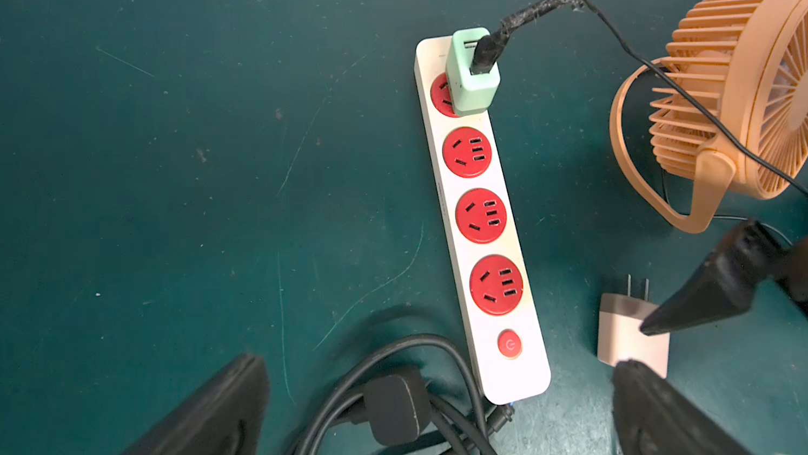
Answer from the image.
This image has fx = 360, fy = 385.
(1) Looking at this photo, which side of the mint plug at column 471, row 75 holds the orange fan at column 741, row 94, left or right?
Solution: right
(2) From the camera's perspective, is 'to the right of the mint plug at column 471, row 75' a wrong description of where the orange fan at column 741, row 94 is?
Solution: no
